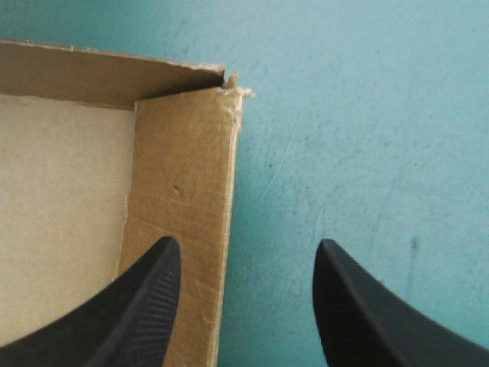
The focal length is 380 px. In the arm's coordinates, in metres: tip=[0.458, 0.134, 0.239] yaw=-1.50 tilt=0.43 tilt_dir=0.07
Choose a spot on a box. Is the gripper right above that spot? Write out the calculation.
Box: pixel (184, 230)
Spot straight below the gripper: (243, 225)
Offset right in the picture ≈ -0.031 m
Offset up in the picture ≈ 0.003 m
Picture right, in the arm's axes = (cos(yaw), sin(yaw)) = (cos(-1.50), sin(-1.50)) = (0.071, -0.997)
Picture up, in the arm's axes = (-sin(yaw), cos(yaw)) = (0.997, 0.071)
Move = offset right × picture right + offset up × picture up = -0.031 × (0.071, -0.997) + 0.003 × (0.997, 0.071) = (0.001, 0.031) m
Target = tip + move = (0.458, 0.134) + (0.001, 0.031) = (0.459, 0.165) m
Distance to move = √(0.001² + 0.031²) = 0.031 m
Lined up (within 0.02 m)? 0.031 ≥ 0.02, so no
